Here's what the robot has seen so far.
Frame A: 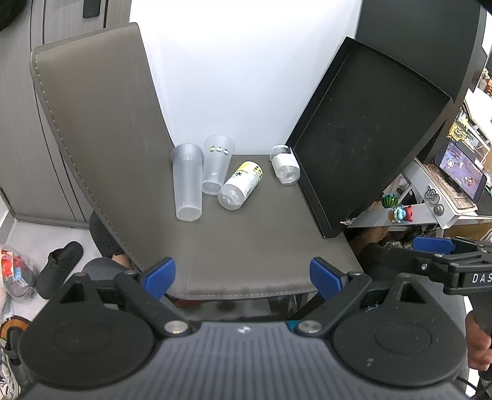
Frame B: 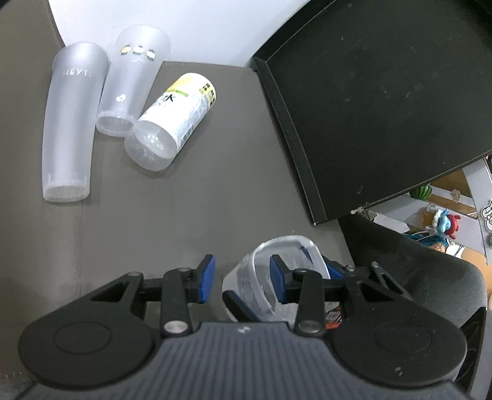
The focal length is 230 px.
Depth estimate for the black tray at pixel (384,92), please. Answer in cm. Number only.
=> 23.8
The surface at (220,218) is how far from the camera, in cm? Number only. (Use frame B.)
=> 26.4
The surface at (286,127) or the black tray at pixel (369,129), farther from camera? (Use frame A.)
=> surface at (286,127)
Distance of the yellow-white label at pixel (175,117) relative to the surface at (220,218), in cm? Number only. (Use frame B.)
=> 12.4
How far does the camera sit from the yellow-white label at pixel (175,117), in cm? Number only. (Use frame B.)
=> 22.5
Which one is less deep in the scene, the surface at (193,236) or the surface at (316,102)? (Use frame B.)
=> surface at (193,236)
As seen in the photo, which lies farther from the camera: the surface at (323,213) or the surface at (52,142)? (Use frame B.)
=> surface at (323,213)
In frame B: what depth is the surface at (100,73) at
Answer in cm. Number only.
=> 20.1
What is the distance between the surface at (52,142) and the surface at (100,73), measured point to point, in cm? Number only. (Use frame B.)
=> 10.6
